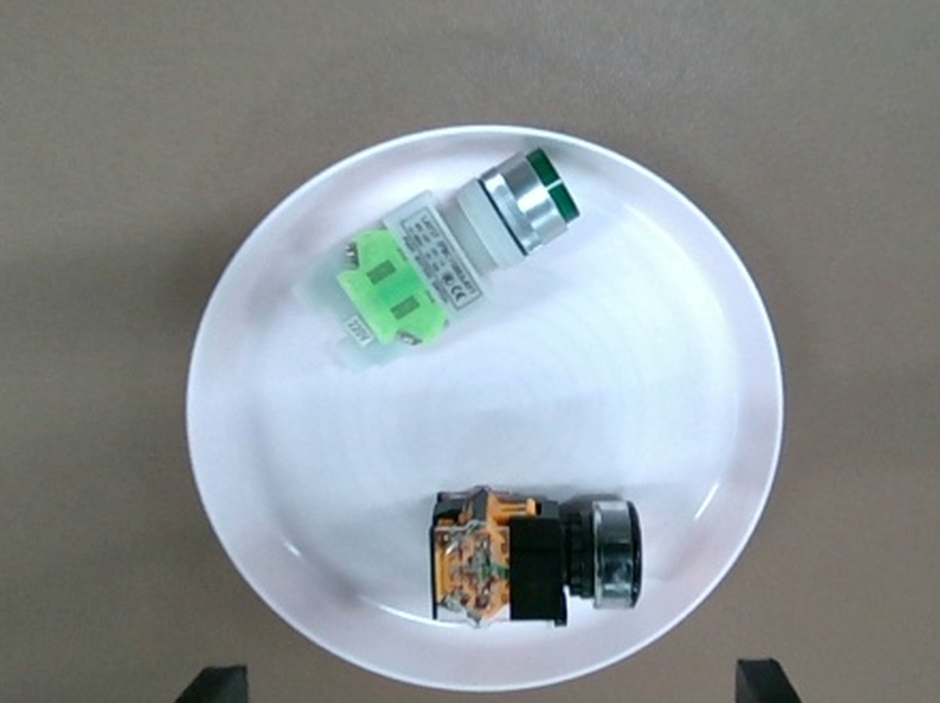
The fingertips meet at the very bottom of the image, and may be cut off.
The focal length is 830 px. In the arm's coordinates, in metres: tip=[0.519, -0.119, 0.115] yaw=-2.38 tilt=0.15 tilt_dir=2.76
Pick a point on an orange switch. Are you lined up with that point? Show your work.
Orange switch: at (536, 557)
Where the gripper would land: (488, 465)
Error right in the picture ≈ 0.014 m
Error up in the picture ≈ -0.022 m
Picture right, in the arm's axes = (cos(yaw), sin(yaw)) = (cos(-2.38), sin(-2.38)) = (-0.724, -0.690)
Picture up, in the arm's axes = (-sin(yaw), cos(yaw)) = (0.690, -0.724)
Move = error right × picture right + error up × picture up = 0.014 × (-0.724, -0.690) + (-0.022) × (0.690, -0.724) = (-0.025, 0.006) m
New position = tip + move = (0.519, -0.119) + (-0.025, 0.006) = (0.494, -0.113) m
Distance to move = √((-0.025)² + 0.006²) = 0.026 m
Lined up (within 0.02 m)? 0.026 ≥ 0.02, so no
